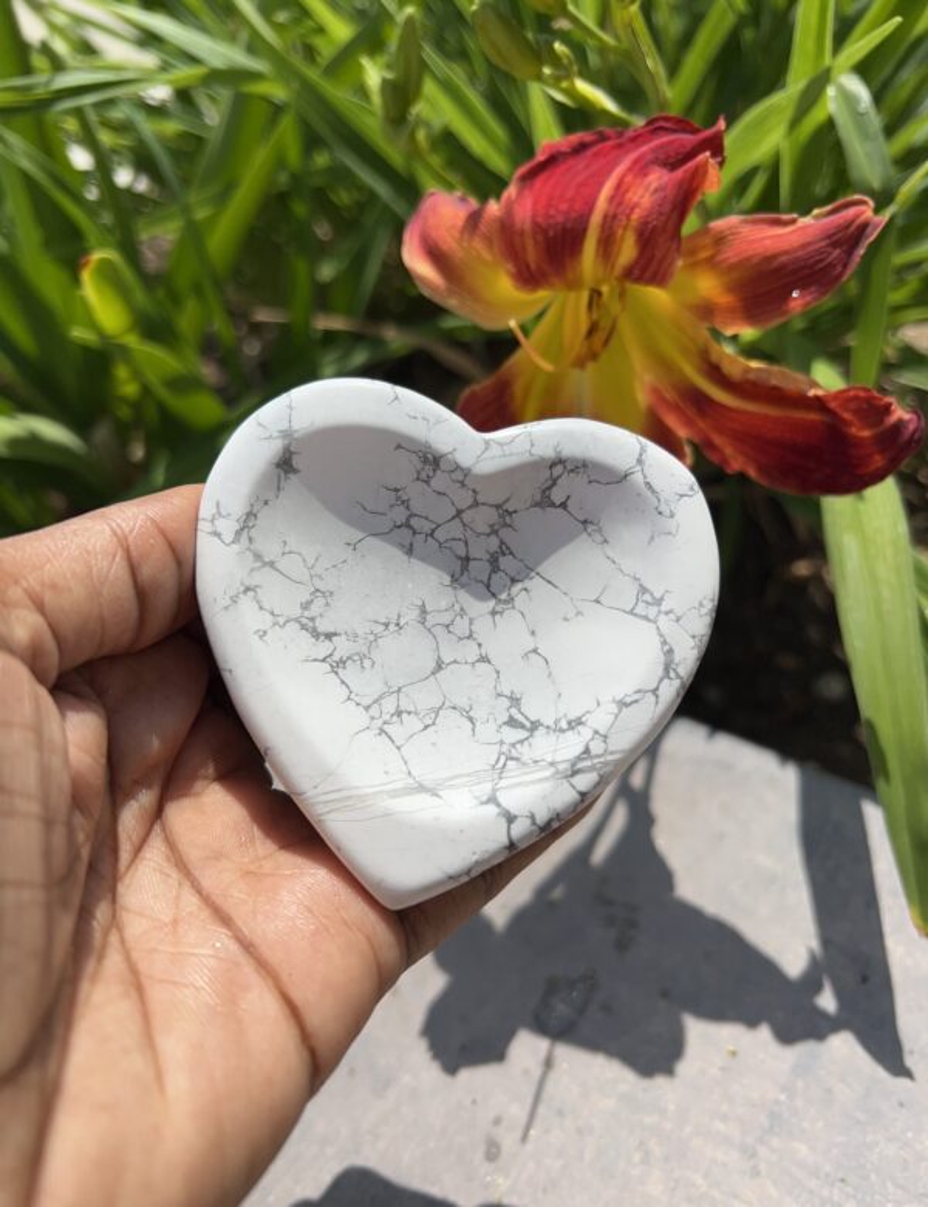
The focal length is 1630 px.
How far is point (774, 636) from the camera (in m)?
0.523
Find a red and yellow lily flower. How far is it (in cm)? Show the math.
Pixel: (658, 307)
Opposite edges: (430, 195), (917, 437)
Apparent size = sqrt((917 - 430)^2 + (437 - 195)^2) = 544 px
Real size ≈ 11.9 cm
Distance = focal length * real size / apparent size = 1630 * 11.9 / 544 = 35.7 cm
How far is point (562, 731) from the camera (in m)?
0.361
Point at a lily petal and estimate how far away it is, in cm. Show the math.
Pixel: (761, 407)
Opposite edges: (628, 342), (891, 469)
Apparent size = sqrt((891 - 628)^2 + (469 - 342)^2) = 292 px
Real size ≈ 6.5 cm
Distance = focal length * real size / apparent size = 1630 * 6.5 / 292 = 36.3 cm
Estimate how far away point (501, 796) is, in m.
0.356
